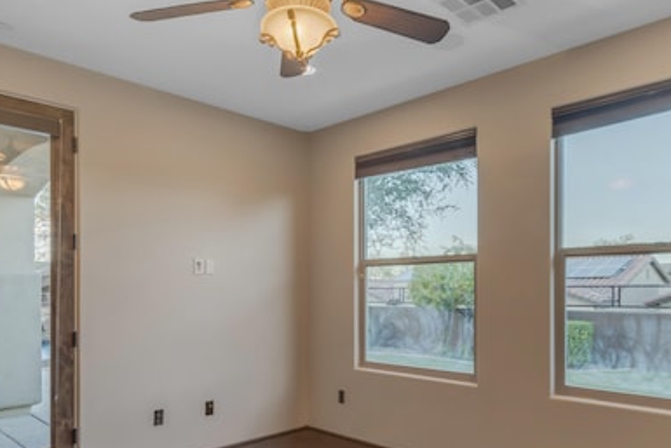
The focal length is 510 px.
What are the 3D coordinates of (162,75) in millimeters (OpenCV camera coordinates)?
(-1194, -1017, 3784)

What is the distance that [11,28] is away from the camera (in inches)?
125

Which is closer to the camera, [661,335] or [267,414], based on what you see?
[661,335]

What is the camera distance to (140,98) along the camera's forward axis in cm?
398

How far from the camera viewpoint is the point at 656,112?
9.55 ft

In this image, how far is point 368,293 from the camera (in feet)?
14.8

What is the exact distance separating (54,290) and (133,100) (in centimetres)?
146

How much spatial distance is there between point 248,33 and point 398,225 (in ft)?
6.44

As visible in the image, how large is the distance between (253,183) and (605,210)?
283 cm

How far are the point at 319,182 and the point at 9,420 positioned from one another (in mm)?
3011

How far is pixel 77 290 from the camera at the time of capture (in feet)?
11.7

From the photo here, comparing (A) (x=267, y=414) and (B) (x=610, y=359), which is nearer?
(B) (x=610, y=359)

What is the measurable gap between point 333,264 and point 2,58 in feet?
9.13

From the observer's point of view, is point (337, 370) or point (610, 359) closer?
point (610, 359)

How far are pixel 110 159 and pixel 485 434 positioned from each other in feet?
10.7

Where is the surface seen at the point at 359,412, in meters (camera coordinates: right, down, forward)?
(0.22, 1.64, 4.31)

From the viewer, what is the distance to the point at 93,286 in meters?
3.61

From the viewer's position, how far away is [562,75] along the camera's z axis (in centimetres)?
328

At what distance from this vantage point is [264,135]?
15.5ft

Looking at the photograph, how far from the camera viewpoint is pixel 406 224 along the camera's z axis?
430 cm

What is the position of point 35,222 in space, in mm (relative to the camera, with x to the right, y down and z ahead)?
(-1938, 5, 3481)
